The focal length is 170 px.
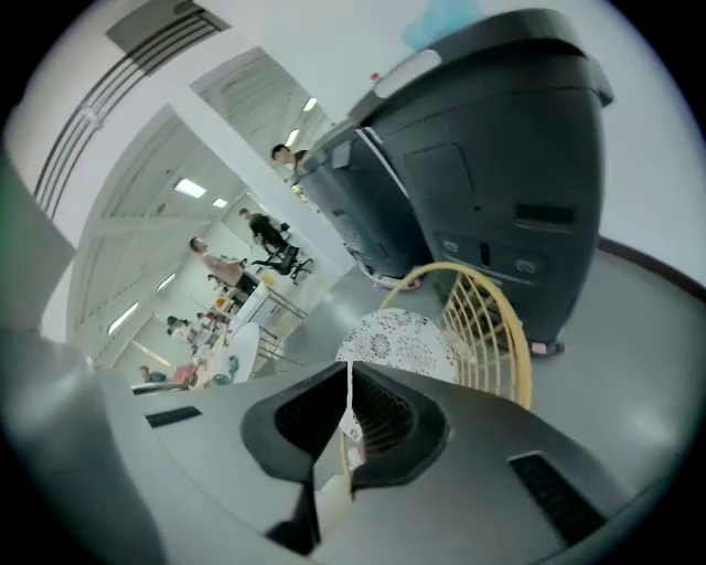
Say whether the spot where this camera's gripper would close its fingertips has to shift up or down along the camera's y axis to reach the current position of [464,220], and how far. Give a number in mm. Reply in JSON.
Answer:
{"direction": "up", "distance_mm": 208}

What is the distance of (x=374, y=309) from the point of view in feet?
4.23

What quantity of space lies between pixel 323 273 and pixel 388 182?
214.7 cm

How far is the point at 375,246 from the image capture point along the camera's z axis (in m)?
1.01

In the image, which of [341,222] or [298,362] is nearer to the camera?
[341,222]

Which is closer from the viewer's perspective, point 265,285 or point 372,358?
point 372,358

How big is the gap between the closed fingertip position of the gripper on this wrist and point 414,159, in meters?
0.45

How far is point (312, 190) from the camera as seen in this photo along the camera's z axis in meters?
0.91

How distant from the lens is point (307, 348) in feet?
4.92

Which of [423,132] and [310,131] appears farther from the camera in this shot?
[310,131]

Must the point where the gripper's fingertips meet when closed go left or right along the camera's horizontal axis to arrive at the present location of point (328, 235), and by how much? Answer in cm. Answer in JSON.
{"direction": "left", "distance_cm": 22.3}

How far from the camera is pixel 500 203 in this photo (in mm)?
260

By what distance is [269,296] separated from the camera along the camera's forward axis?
5.326ft

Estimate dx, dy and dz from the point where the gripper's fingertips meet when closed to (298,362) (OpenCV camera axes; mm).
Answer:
(-502, 736, 1346)

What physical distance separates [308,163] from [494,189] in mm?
766

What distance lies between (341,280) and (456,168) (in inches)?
62.71

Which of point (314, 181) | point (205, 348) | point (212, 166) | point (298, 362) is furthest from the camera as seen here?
point (212, 166)

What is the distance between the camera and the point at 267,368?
169.4 cm

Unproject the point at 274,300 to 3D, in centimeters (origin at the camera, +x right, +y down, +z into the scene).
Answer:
(-82.5, 22.5, 166.9)

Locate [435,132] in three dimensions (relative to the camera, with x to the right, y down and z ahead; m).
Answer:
(0.163, -0.288, 0.245)

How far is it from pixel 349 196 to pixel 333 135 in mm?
317

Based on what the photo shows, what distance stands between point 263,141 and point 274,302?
14.231 ft

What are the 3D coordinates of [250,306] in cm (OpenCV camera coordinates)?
(-106.7, 28.2, 159.9)

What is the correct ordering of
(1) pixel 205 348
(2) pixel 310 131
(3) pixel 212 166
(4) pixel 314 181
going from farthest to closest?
1. (2) pixel 310 131
2. (3) pixel 212 166
3. (1) pixel 205 348
4. (4) pixel 314 181

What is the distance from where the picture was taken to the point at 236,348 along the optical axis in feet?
2.50

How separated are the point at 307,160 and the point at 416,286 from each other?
1.00m

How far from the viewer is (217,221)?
476.1 cm
